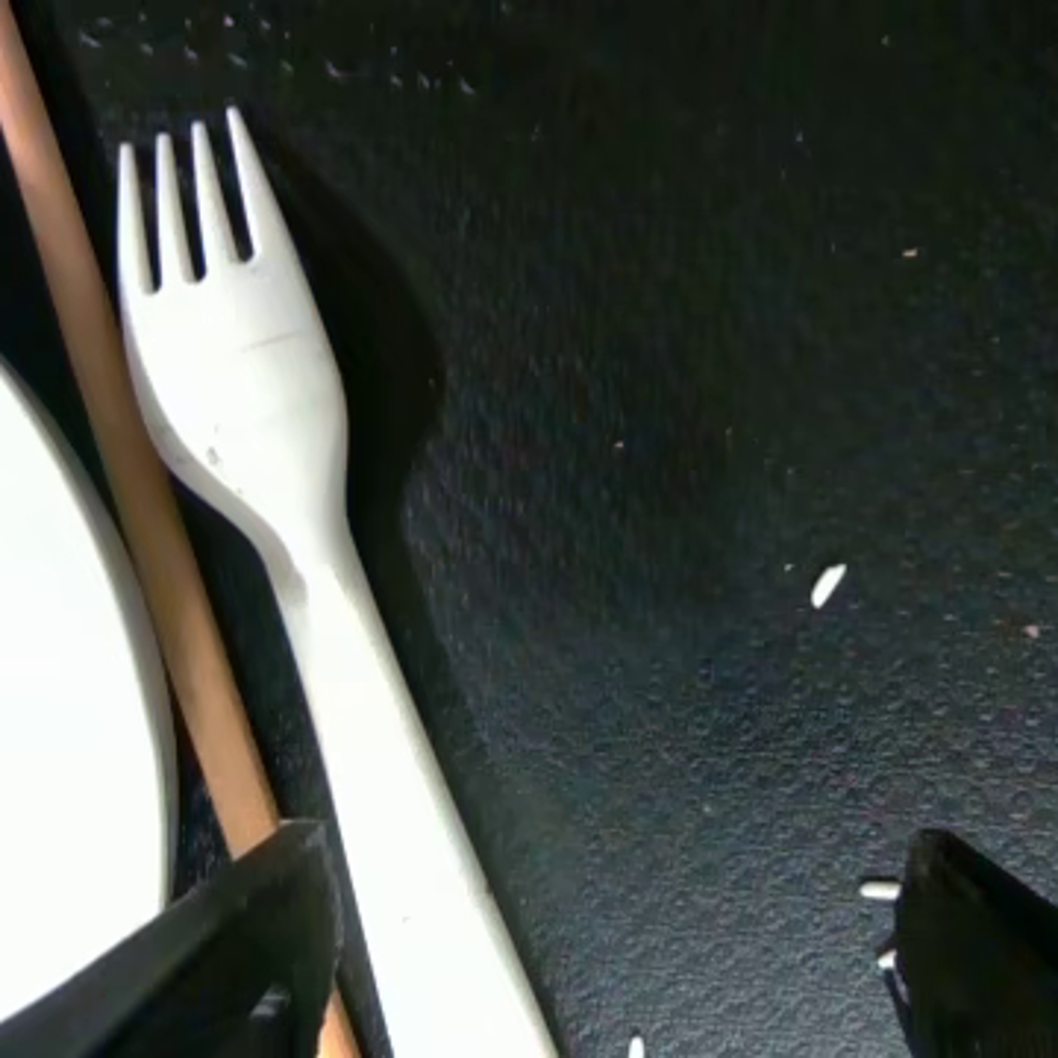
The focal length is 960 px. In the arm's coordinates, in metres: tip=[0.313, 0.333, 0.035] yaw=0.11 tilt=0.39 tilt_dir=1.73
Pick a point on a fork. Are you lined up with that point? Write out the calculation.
Fork: pixel (227, 342)
Spot straight below the gripper: (621, 761)
Error right in the picture ≈ -0.054 m
Error up in the picture ≈ 0.058 m
Picture right, in the arm's axes = (cos(yaw), sin(yaw)) = (cos(0.11), sin(0.11)) = (0.994, 0.110)
Picture up, in the arm's axes = (-sin(yaw), cos(yaw)) = (-0.110, 0.994)
Move = error right * picture right + error up * picture up = -0.054 * (0.994, 0.110) + 0.058 * (-0.110, 0.994) = (-0.060, 0.052) m
Target = tip + move = (0.313, 0.333) + (-0.060, 0.052) = (0.253, 0.385) m
Distance to move = sqrt((-0.060)^2 + 0.052^2) = 0.079 m
Lined up (within 0.02 m)? 0.079 >= 0.02, so no
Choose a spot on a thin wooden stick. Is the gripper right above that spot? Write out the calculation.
Thin wooden stick: pixel (83, 310)
Spot straight below the gripper: (621, 761)
Error right in the picture ≈ -0.074 m
Error up in the picture ≈ 0.064 m
Picture right, in the arm's axes = (cos(yaw), sin(yaw)) = (cos(0.11), sin(0.11)) = (0.994, 0.110)
Picture up, in the arm's axes = (-sin(yaw), cos(yaw)) = (-0.110, 0.994)
Move = error right * picture right + error up * picture up = -0.074 * (0.994, 0.110) + 0.064 * (-0.110, 0.994) = (-0.081, 0.055) m
Target = tip + move = (0.313, 0.333) + (-0.081, 0.055) = (0.232, 0.388) m
Distance to move = sqrt((-0.081)^2 + 0.055^2) = 0.098 m
Lined up (within 0.02 m)? 0.098 >= 0.02, so no
